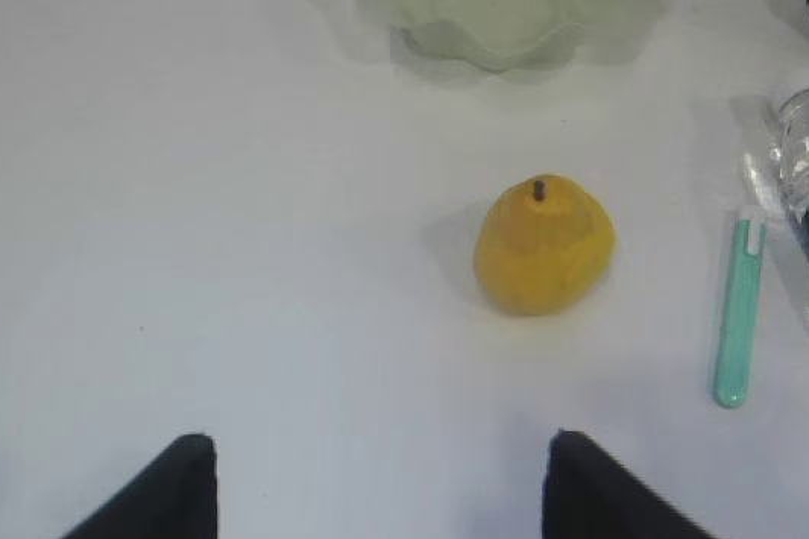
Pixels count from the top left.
### Q: how far are the fingertips from the green pen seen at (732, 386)?
32.7 centimetres

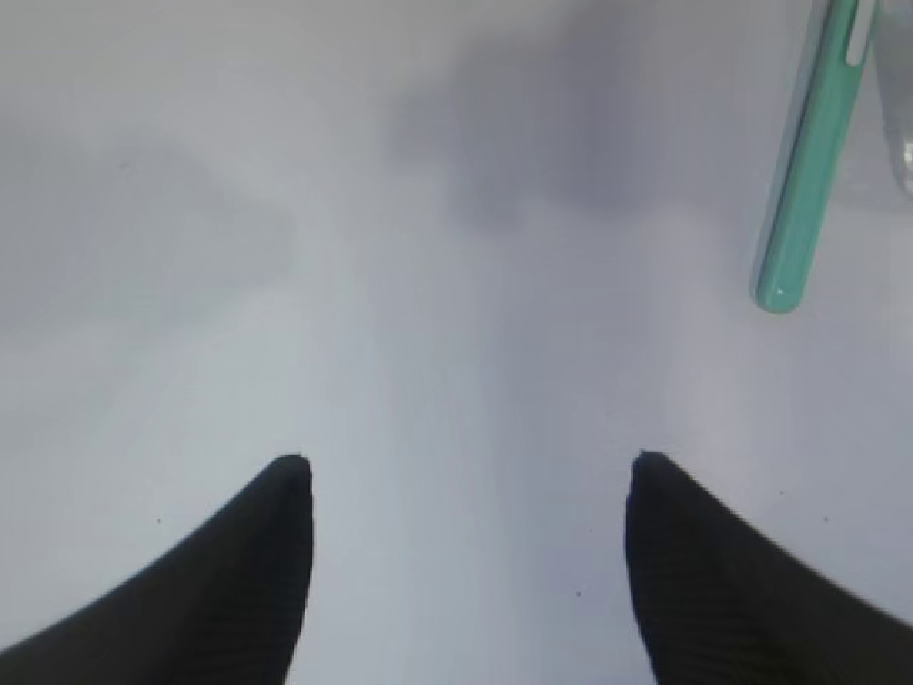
### Q: how far are the fingertips from the bottle?
26.1 centimetres

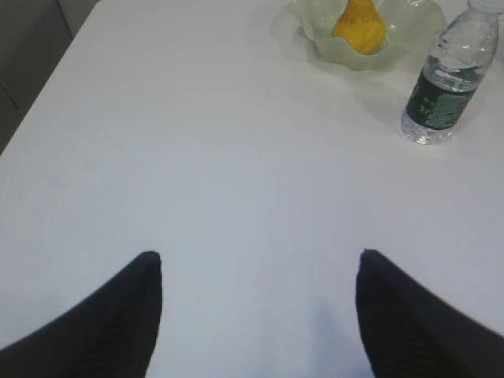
### Q: how far are the fingertips from the bottle?
36.1 centimetres

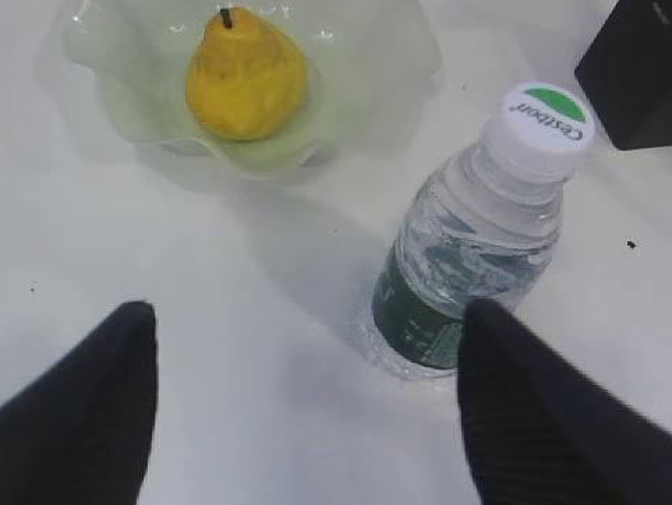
### Q: how far are the fingertips from the black pen holder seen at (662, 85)?
36.7 centimetres

